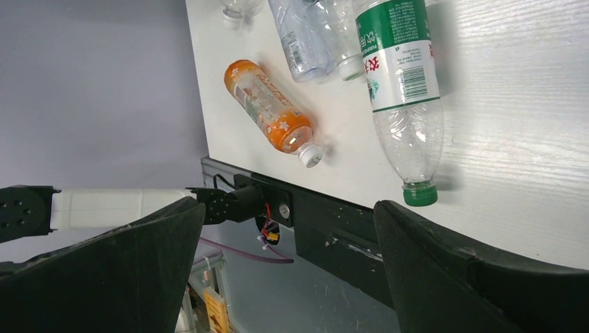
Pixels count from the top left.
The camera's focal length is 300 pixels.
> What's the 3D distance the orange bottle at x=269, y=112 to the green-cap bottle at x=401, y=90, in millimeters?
212 mm.
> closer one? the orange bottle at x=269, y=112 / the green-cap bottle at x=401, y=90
The green-cap bottle.
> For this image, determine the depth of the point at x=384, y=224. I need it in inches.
5.1 in.
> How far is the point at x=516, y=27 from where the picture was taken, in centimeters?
23.6 cm.
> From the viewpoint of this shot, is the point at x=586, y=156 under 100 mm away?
No.
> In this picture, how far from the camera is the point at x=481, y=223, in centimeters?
29.3 cm.
